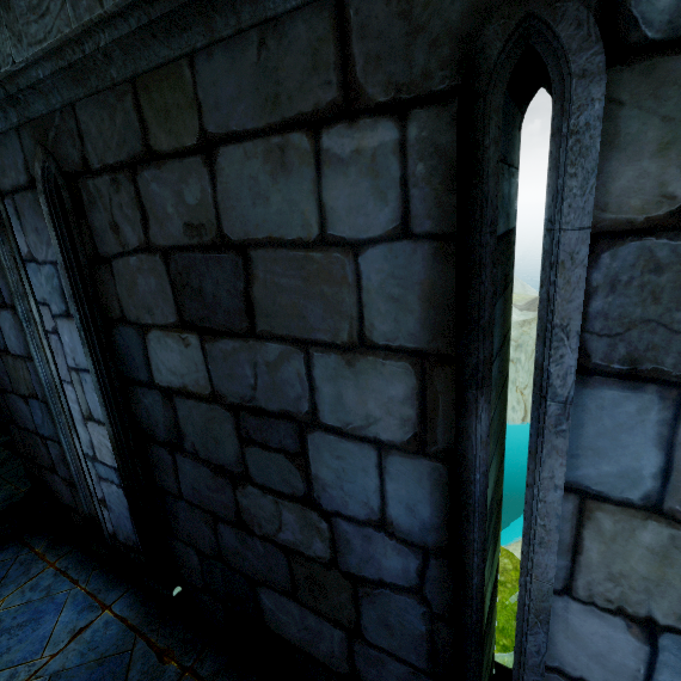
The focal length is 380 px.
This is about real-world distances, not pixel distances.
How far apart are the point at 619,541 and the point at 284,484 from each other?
155 centimetres

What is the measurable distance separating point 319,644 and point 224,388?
1.82 metres

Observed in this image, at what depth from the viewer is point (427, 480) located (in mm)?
1720

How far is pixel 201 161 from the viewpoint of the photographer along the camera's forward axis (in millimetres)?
1781

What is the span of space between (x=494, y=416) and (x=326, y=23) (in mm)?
1608

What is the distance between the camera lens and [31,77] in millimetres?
2071

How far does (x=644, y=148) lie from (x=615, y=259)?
30cm

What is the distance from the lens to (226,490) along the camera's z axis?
2.55 m

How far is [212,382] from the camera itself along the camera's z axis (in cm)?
227

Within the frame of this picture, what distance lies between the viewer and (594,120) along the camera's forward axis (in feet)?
3.39

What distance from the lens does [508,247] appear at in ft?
5.13

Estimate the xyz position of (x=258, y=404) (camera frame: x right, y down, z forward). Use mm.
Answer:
(-456, 353, 2129)

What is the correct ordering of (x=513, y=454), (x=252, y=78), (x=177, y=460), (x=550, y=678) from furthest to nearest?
(x=513, y=454) → (x=177, y=460) → (x=550, y=678) → (x=252, y=78)

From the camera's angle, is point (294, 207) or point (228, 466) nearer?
point (294, 207)

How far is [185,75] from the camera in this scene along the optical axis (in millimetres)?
1667

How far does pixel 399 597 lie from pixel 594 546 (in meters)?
1.05

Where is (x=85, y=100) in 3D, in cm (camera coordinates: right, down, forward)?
(-140, -131, 204)

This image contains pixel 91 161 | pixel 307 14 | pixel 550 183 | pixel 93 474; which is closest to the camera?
pixel 550 183

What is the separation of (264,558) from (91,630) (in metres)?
2.01

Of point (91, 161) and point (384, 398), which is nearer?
point (384, 398)

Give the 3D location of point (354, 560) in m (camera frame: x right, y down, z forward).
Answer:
(0.07, 1.20, 2.13)

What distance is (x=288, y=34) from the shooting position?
1383 millimetres

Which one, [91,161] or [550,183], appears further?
[91,161]
